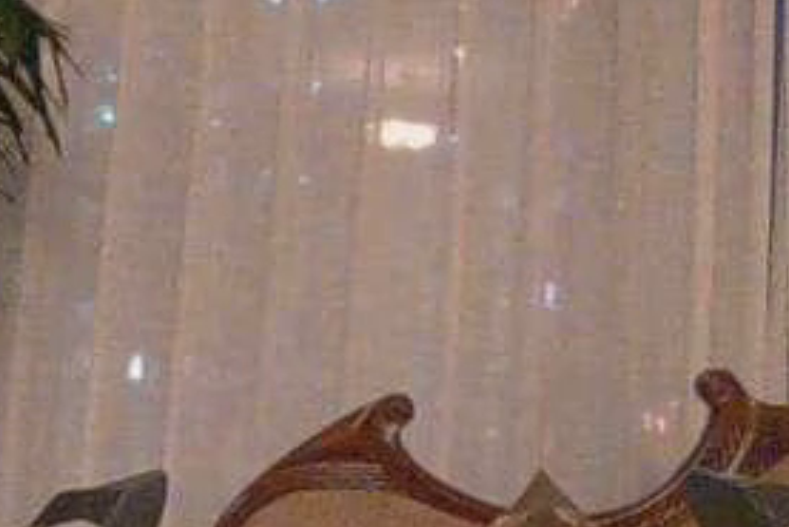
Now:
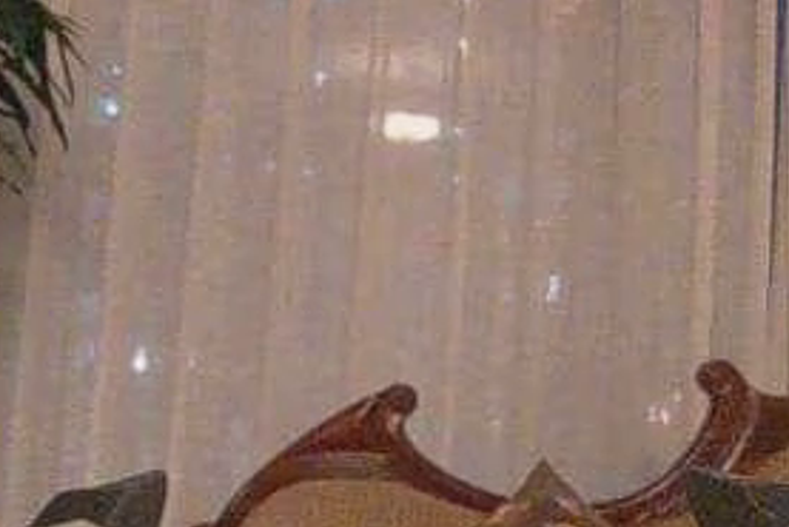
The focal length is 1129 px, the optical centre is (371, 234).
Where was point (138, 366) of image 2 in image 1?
[133, 374]
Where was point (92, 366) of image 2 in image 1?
[87, 375]
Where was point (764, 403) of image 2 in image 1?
[764, 412]
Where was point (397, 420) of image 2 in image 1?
[393, 430]
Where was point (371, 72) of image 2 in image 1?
[367, 80]
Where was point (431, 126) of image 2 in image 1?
[428, 134]
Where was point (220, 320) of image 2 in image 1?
[215, 328]
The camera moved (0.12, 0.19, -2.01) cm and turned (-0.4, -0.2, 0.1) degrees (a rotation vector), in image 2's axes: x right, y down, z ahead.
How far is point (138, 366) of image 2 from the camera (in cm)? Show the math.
In image 1: (133, 374)
Lens distortion: small
With the camera's turn undone = (133, 374) rotated by (0.4, 0.2, -0.1) degrees = (138, 366)
Disparity in x = 138 - 138 = 0 px, too small to triangulate
Depth by eye ~ 258.0 cm
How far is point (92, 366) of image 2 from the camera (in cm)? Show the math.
In image 1: (87, 375)
Lens distortion: small
With the camera's turn undone = (87, 375) rotated by (0.4, 0.2, -0.1) degrees = (92, 367)
Disparity in y = 367 - 366 = 1 px, too small to triangulate
Depth by eye ~ 257.8 cm
